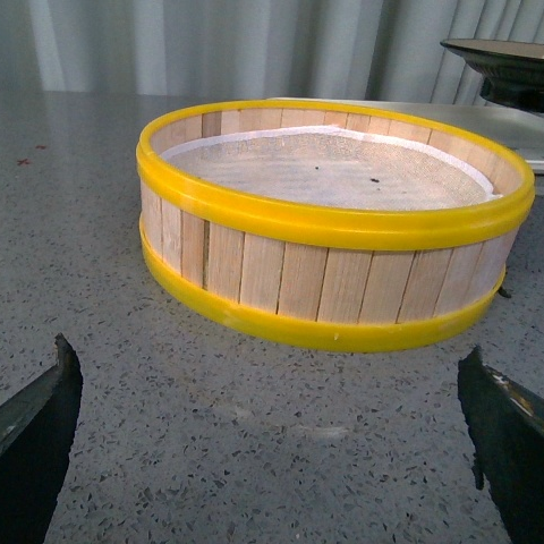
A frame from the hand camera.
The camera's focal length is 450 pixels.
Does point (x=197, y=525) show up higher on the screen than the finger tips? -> no
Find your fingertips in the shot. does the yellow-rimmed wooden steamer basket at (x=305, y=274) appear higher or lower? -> higher
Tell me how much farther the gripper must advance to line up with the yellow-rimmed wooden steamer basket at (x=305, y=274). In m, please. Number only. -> 0.084
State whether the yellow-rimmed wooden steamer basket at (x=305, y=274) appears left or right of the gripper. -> right
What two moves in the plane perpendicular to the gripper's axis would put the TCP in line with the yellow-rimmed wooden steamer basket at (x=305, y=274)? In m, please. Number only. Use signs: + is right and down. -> [0.024, 0.022]
